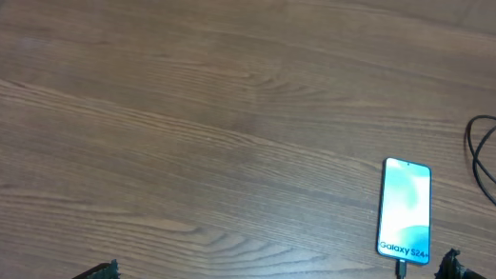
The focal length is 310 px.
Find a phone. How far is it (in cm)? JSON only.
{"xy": [405, 209], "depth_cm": 46.3}
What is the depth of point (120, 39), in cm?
55.1
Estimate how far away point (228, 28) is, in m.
0.59
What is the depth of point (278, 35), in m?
0.59
